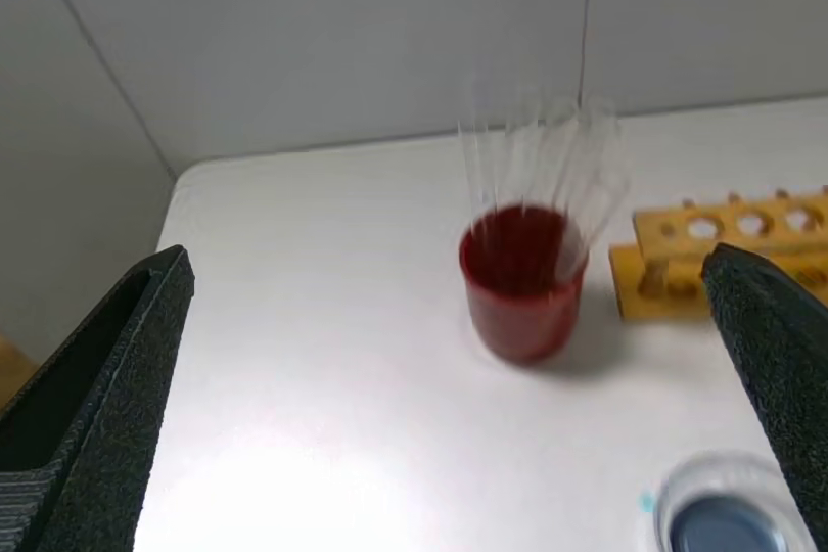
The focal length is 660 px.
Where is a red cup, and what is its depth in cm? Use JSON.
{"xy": [522, 305], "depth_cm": 41.0}
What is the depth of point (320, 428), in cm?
48.4
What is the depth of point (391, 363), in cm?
50.6
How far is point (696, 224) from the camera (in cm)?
42.2
